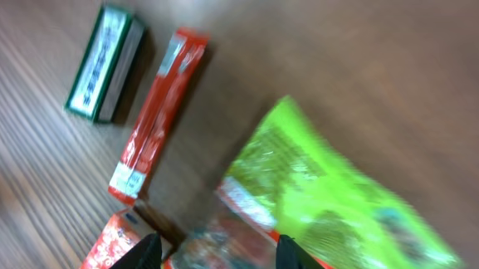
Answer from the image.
What's the grasp width for the long red sachet at pixel x=186, y=48, in inches? 1.1 inches
What distance is the flat-lying green snack bag at pixel x=293, y=187 from the camera at, in inches? 7.5 inches
Give an estimate of the overall length of the long red sachet at pixel x=186, y=48. (Unit: inches) 6.1 inches
What distance is there between the long red sachet at pixel x=186, y=48 and the flat-lying green snack bag at pixel x=293, y=187, in inches? 5.4 inches
